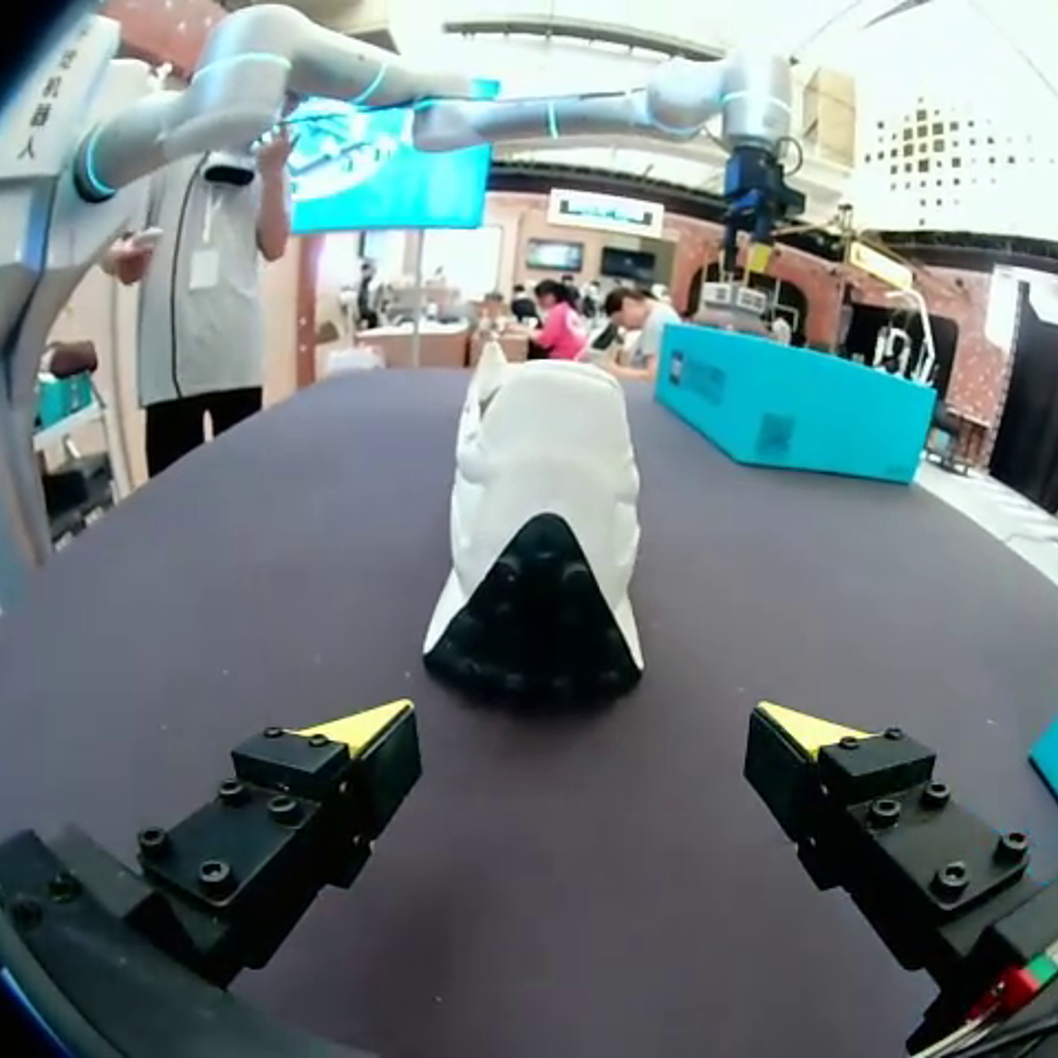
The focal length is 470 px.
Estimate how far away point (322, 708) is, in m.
0.15
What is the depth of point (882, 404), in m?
0.47
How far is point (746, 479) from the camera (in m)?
0.45
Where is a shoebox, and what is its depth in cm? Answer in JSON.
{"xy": [779, 406], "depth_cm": 46.0}
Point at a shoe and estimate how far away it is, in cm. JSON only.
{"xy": [534, 618], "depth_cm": 15.0}
